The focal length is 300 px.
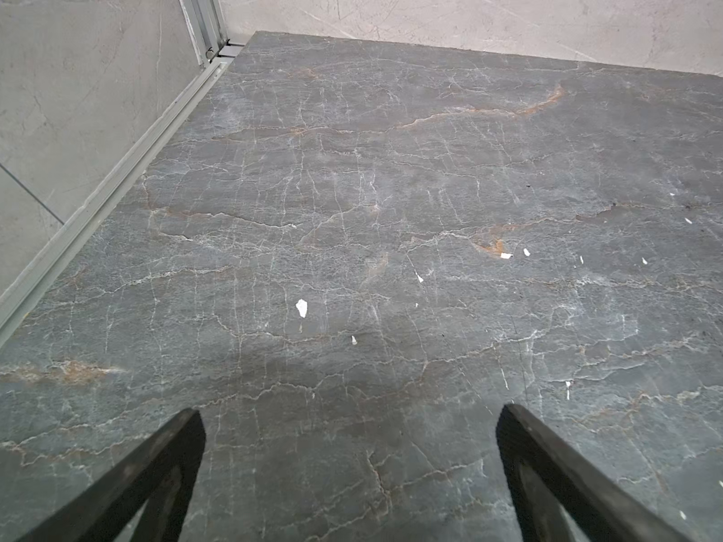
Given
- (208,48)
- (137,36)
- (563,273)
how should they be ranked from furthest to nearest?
(208,48), (137,36), (563,273)

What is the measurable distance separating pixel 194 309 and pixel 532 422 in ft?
0.533

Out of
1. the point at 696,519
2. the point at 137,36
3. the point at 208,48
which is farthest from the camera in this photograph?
the point at 208,48

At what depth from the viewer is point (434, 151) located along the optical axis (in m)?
0.243

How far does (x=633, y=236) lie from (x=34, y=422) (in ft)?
1.136

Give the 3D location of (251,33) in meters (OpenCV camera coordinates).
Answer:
(-0.141, -0.285, 0.373)

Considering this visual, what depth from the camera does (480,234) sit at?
20.1cm

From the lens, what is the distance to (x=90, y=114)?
26.0cm

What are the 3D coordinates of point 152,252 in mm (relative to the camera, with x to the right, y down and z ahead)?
(-131, -11, 185)

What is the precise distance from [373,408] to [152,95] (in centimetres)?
38.1

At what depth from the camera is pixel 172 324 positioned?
162 millimetres

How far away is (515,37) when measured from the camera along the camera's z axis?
13.41 inches

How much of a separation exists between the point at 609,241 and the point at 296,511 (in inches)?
9.02

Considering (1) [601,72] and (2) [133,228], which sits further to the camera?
(1) [601,72]

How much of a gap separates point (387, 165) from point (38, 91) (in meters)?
0.272

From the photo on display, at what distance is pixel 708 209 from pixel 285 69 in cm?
36.8

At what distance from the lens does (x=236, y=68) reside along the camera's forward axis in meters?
0.304

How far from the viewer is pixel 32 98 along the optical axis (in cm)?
21.5

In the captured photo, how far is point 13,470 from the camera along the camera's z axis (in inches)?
5.00

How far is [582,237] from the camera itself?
0.202m

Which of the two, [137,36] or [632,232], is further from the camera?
[137,36]

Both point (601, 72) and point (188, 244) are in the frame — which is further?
point (601, 72)

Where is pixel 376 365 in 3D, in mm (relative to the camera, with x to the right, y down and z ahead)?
(7, 44, 156)
